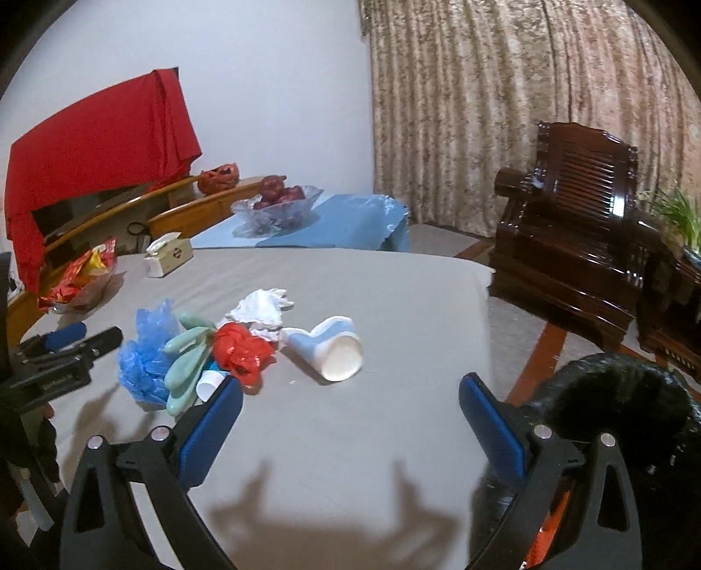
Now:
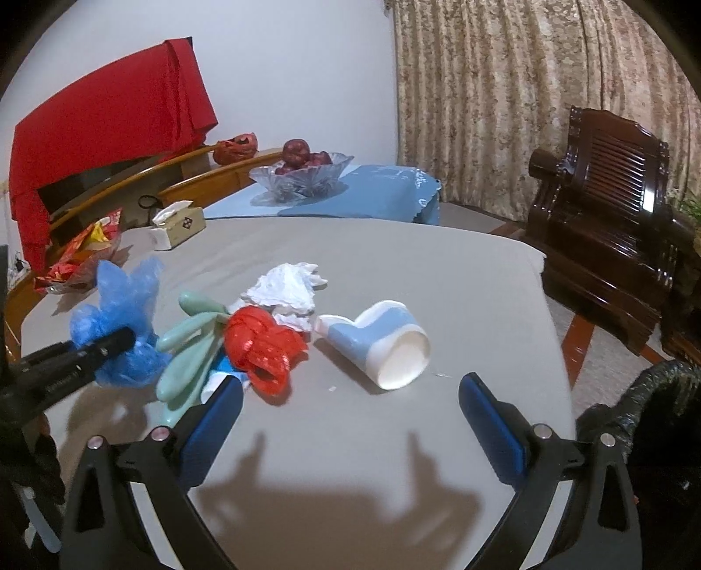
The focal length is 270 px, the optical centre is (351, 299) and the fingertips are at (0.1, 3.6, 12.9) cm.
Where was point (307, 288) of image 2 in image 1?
[276, 309]
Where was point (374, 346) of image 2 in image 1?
[317, 347]
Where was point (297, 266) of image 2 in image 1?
[269, 291]
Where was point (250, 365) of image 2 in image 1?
[232, 364]
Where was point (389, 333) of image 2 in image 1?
[329, 338]
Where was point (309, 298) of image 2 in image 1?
[277, 317]
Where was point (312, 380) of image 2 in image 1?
[278, 376]
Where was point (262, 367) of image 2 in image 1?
[240, 365]
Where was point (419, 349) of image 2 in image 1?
[354, 350]
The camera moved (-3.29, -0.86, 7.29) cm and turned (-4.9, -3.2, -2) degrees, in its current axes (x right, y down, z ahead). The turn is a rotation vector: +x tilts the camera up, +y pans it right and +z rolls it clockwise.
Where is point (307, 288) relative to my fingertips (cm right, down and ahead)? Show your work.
In image 1: (276, 309)
Lens distortion: too large to triangulate
Depth: about 27.5 cm
Right of the camera = (x - centre x) * depth / focal length = (307 - 351) * 27.5 / 270 = -4.5 cm
Down from the camera = (y - centre y) * depth / focal length = (288 - 299) * 27.5 / 270 = -1.1 cm
From the fingertips = (right, down, depth) - fingertips = (-4.5, -1.1, 27.5) - (0.1, 3.6, 12.9) = (-4.6, -4.7, 14.6) cm
Between the fingers? no
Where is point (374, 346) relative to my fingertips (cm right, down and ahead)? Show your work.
In image 1: (317, 347)
Lens distortion: small
Without the rotation = (317, 347) rotated by (4.9, 3.2, 2) degrees = (331, 322)
Disparity in x = 331 - 374 = -43 px
Pixels from centre = 331 - 351 = -20 px
Depth = (focal length * move right - pixels from centre * move ahead) / disparity = (270 * (-3.29) - (-20) * 7.29) / (-43) = (-888.3 - (-145.8)) / (-43) = -742.5 / (-43) = 17.3 cm
Right of the camera = (x - centre x) * depth / focal length = (374 - 351) * 17.3 / 270 = 1.5 cm
Down from the camera = (y - centre y) * depth / focal length = (346 - 299) * 17.3 / 270 = 3.0 cm
From the fingertips = (right, down, depth) - fingertips = (1.5, 3.0, 17.3) - (0.1, 3.6, 12.9) = (1.4, -0.6, 4.4) cm
Between the fingers? no
